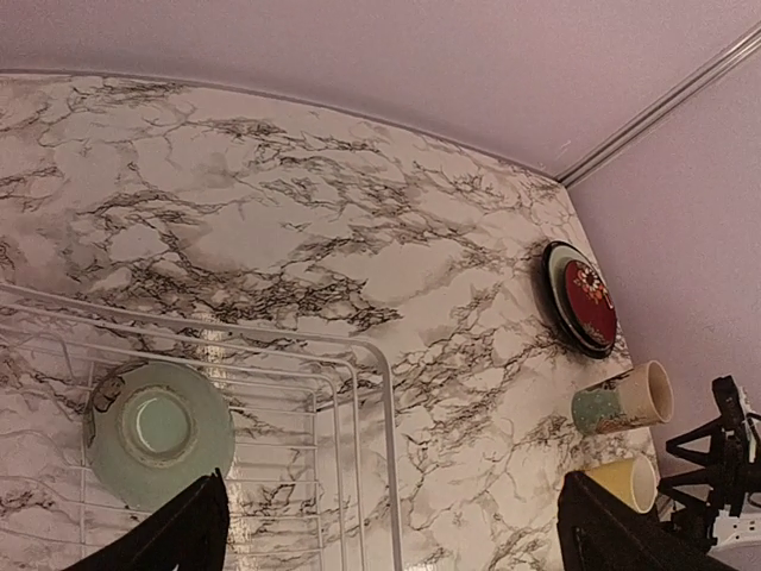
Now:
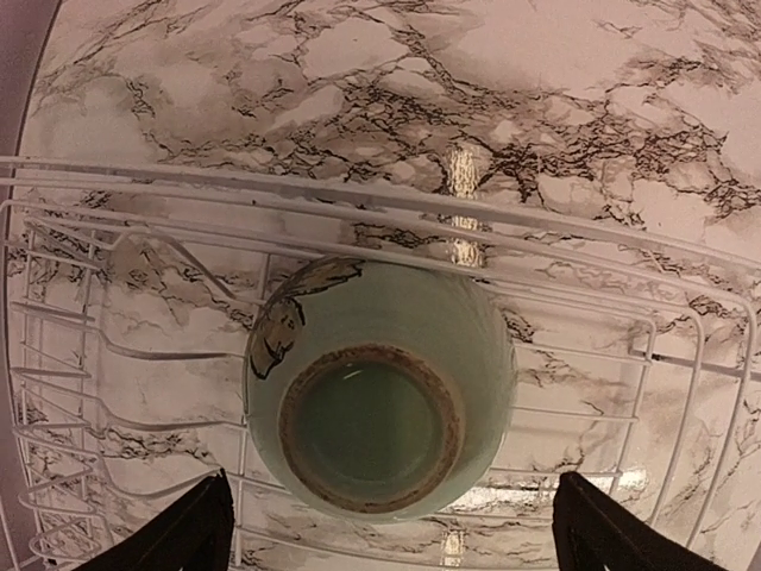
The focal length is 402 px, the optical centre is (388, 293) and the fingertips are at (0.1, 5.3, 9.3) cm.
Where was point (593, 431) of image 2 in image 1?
[296, 463]
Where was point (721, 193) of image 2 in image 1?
[361, 316]
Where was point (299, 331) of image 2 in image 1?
[122, 386]
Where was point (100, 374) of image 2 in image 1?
out of view
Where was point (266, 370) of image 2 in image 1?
[107, 407]
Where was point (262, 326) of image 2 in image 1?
[99, 391]
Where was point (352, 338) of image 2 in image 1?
[149, 383]
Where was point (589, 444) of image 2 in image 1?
[295, 472]
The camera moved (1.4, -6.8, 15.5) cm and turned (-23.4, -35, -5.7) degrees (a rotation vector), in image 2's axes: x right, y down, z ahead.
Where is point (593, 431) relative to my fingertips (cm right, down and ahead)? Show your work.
In image 1: (296, 463)
Lens distortion: large, but it mostly cancels out here
Without the rotation = (296, 463) rotated by (23.4, 35, 5.7) degrees = (544, 292)
Disparity in y = 292 - 431 = -139 px
Pixels from centre = 292 - 293 = -1 px
Depth = (focal length * move down - pixels from centre * move ahead) / disparity = (402 * (-6.8) - (-1) * 15.5) / (-139) = (-2733.6 - (-15.5)) / (-139) = -2718.1 / (-139) = 19.6 cm
Right of the camera: about 11.6 cm
Down from the camera: about 7.7 cm
Offset = (right, down, depth) - fingertips = (11.6, 7.7, 19.6) - (0.1, 5.3, 9.3) = (11.5, 2.4, 10.3) cm
If I closed now, would that point be between the fingertips? no
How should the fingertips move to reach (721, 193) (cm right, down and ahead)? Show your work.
In image 1: (361, 316)
Lens distortion: too large to triangulate
Depth: about 18.7 cm
Right of the camera: about 20.9 cm
Down from the camera: about -6.3 cm
Offset = (right, down, depth) - fingertips = (20.9, -6.3, 18.7) - (0.1, 5.3, 9.3) = (20.8, -11.6, 9.4) cm
If I closed now, would that point be between the fingertips? no
